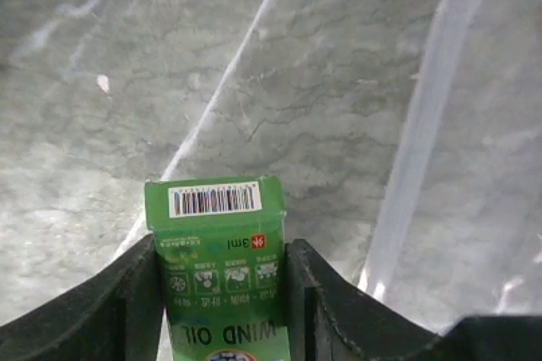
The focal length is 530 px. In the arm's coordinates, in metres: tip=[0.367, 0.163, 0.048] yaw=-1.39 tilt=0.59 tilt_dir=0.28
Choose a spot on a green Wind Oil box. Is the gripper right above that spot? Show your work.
Green Wind Oil box: at (216, 230)
Where the gripper would land: (235, 242)
Error right in the image: about -0.003 m
Error up in the image: about 0.013 m
Image right, in the arm's axes = (cos(yaw), sin(yaw)) = (cos(-1.39), sin(-1.39)) = (0.180, -0.984)
Image up, in the arm's axes = (-sin(yaw), cos(yaw)) = (0.984, 0.180)
Move = error right * image right + error up * image up = -0.003 * (0.180, -0.984) + 0.013 * (0.984, 0.180) = (0.012, 0.005) m
New position = tip + move = (0.367, 0.163) + (0.012, 0.005) = (0.379, 0.168) m
Length of the move = sqrt(0.012^2 + 0.005^2) = 0.013 m
Lined up (within 0.02 m)? 0.013 < 0.02, so yes
